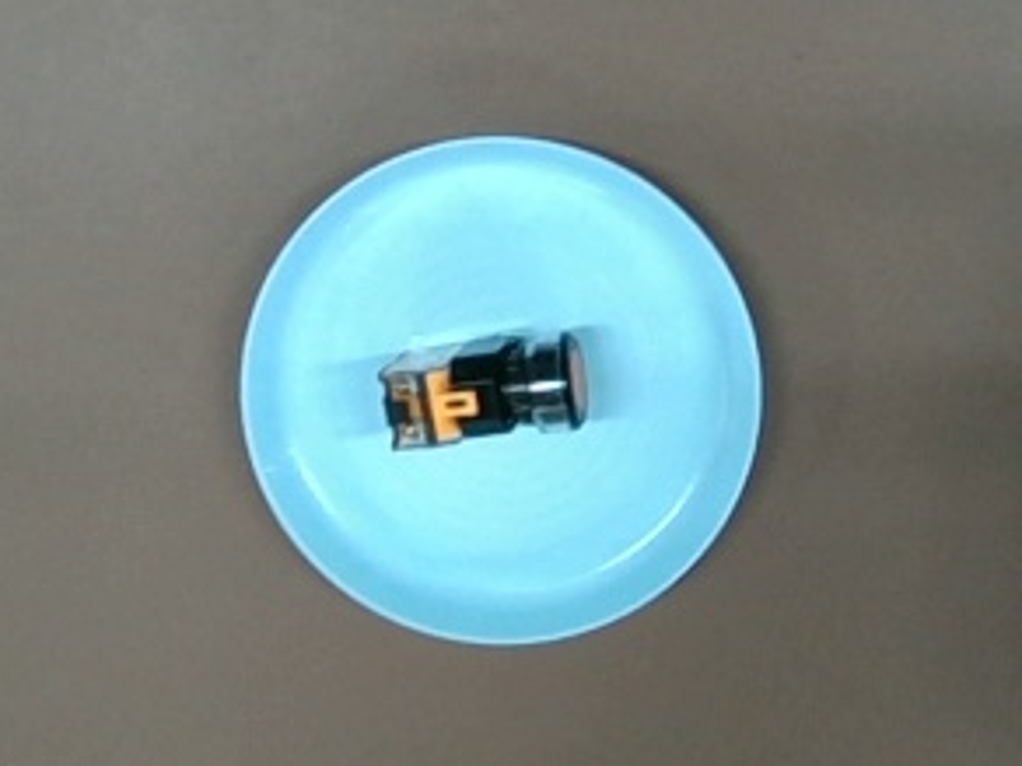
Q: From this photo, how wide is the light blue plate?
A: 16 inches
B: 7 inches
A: B: 7 inches
